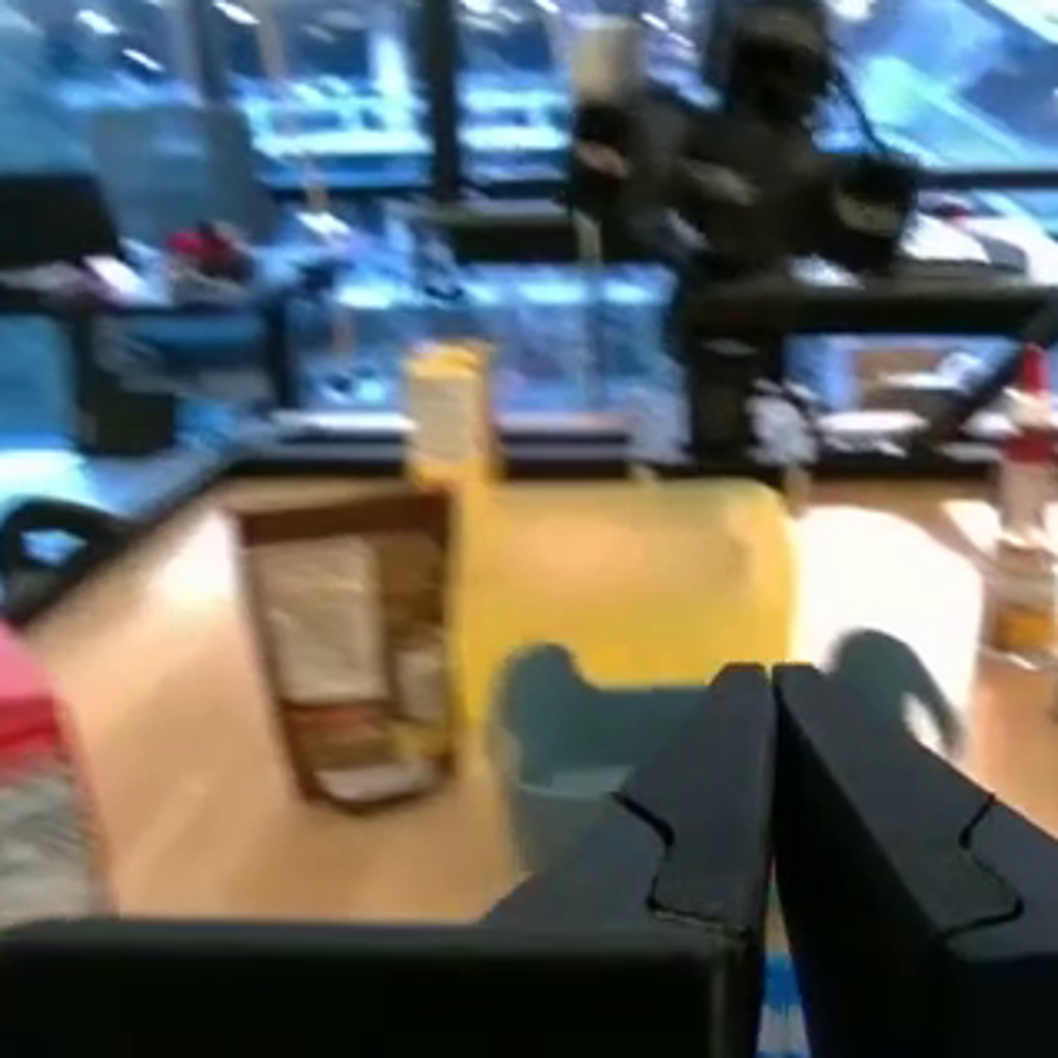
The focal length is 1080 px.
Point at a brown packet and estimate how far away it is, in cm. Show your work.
Location: (344, 560)
Edge pixels: (264, 664), (448, 640)
Size in pixels = √((448 - 264)² + (664 - 640)²) = 186 px
Real size ≈ 6.7 cm
Distance = focal length · real size / size in pixels = 1080 · 6.7 / 186 = 38.9 cm
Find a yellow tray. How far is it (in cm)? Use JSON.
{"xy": [603, 540], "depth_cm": 56.2}
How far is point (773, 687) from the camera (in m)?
0.10
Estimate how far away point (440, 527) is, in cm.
39.4
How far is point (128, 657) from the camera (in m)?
0.54
